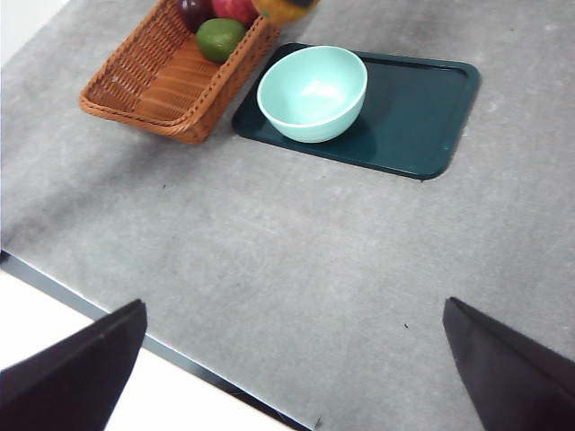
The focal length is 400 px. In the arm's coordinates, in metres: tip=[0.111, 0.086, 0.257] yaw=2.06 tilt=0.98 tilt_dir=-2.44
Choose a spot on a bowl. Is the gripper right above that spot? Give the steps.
Bowl: at (313, 92)
Going straight down, the gripper lands at: (384, 415)
Gap right in the picture ≈ -0.043 m
Gap up in the picture ≈ 0.350 m
Picture right, in the arm's axes = (cos(yaw), sin(yaw)) = (cos(2.06), sin(2.06)) = (-0.470, 0.883)
Picture up, in the arm's axes = (-sin(yaw), cos(yaw)) = (-0.883, -0.470)
Move = gap right × picture right + gap up × picture up = -0.043 × (-0.470, 0.883) + 0.350 × (-0.883, -0.470) = (-0.289, -0.202) m
Target = tip + move = (0.111, 0.086) + (-0.289, -0.202) = (-0.178, -0.116) m
Length of the move = √((-0.289)² + (-0.202)²) = 0.353 m
Lined up (within 0.02 m)? 0.353 ≥ 0.02, so no
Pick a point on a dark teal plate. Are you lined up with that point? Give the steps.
Dark teal plate: at (413, 116)
Going straight down, the gripper lands at: (384, 415)
Gap right in the picture ≈ 0.066 m
Gap up in the picture ≈ 0.298 m
Picture right, in the arm's axes = (cos(yaw), sin(yaw)) = (cos(2.06), sin(2.06)) = (-0.470, 0.883)
Picture up, in the arm's axes = (-sin(yaw), cos(yaw)) = (-0.883, -0.470)
Move = gap right × picture right + gap up × picture up = 0.066 × (-0.470, 0.883) + 0.298 × (-0.883, -0.470) = (-0.294, -0.082) m
Target = tip + move = (0.111, 0.086) + (-0.294, -0.082) = (-0.183, 0.004) m
Length of the move = √((-0.294)² + (-0.082)²) = 0.305 m
Lined up (within 0.02 m)? 0.305 ≥ 0.02, so no
